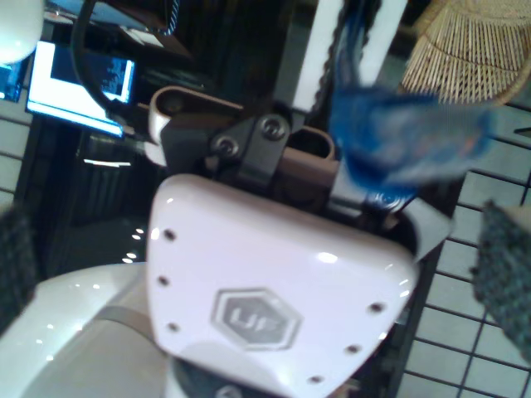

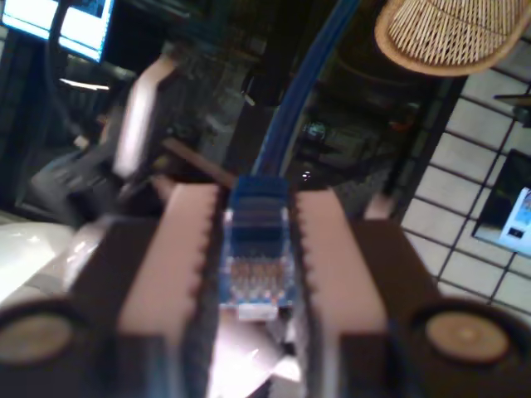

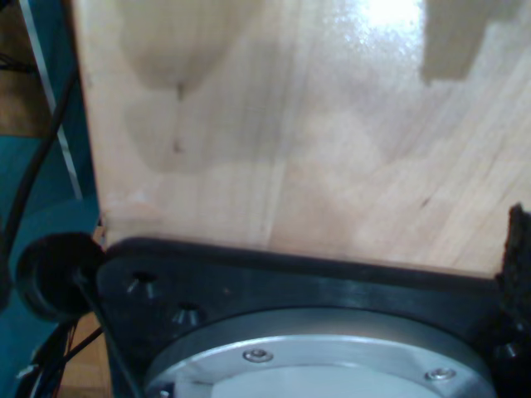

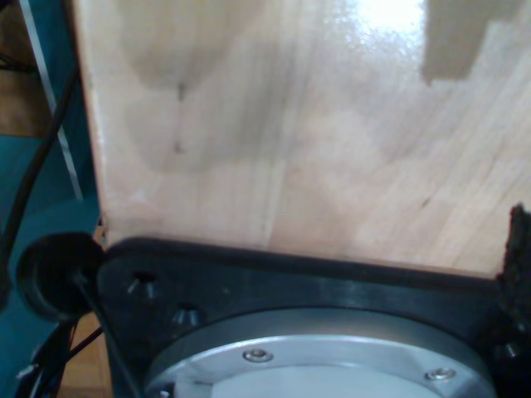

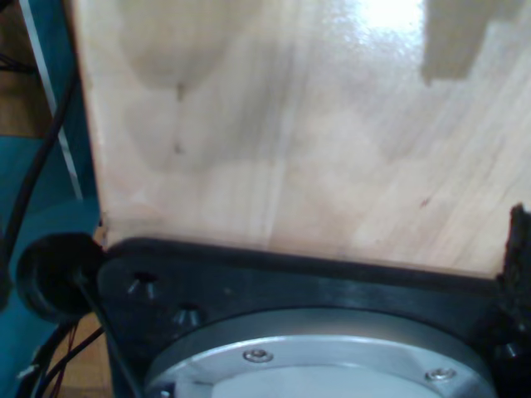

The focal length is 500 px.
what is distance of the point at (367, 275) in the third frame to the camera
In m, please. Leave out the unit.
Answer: 0.13
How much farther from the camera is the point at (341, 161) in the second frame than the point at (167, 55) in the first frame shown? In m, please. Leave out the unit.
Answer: 0.51
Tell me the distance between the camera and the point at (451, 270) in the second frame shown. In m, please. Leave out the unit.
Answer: 2.30
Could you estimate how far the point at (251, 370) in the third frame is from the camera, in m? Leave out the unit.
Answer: 0.15
